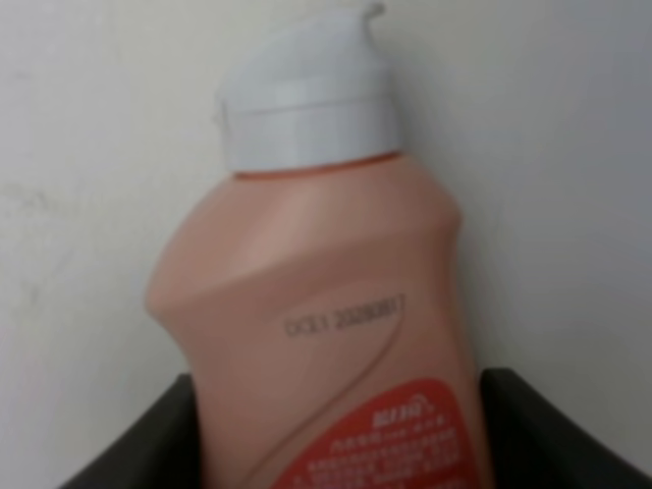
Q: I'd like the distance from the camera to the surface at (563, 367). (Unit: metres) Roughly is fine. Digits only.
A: 0.13
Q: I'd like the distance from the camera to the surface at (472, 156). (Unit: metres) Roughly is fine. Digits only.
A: 0.11
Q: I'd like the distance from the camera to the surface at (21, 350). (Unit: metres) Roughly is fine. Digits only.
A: 0.11
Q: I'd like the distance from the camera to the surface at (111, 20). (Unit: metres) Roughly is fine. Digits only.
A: 0.10
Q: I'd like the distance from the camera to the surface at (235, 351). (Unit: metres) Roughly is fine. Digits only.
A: 0.09
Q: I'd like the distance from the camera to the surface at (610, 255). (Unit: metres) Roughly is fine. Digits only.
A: 0.12
